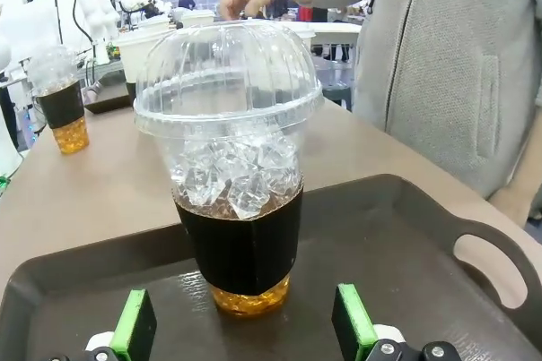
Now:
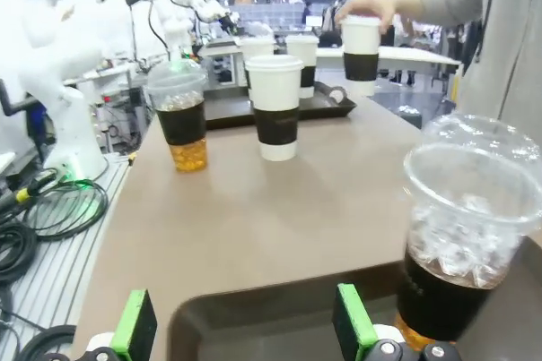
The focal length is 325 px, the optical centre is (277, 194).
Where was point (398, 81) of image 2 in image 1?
[333, 58]
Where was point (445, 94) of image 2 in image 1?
hidden
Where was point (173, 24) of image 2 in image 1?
[98, 17]
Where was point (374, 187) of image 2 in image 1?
hidden
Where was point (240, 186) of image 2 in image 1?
[112, 161]
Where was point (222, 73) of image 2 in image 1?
hidden
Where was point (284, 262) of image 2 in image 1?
[129, 227]
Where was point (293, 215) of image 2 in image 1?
[152, 182]
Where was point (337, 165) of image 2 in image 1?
hidden
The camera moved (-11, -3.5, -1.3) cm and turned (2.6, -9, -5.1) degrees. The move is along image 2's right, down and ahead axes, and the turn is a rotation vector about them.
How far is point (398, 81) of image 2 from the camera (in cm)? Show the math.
Match in image 1: (333, 58)
Lens distortion: too large to triangulate
Depth ≈ 521.6 cm
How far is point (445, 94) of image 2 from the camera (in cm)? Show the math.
Match in image 1: hidden, so can't triangulate
Depth ≈ 341.4 cm
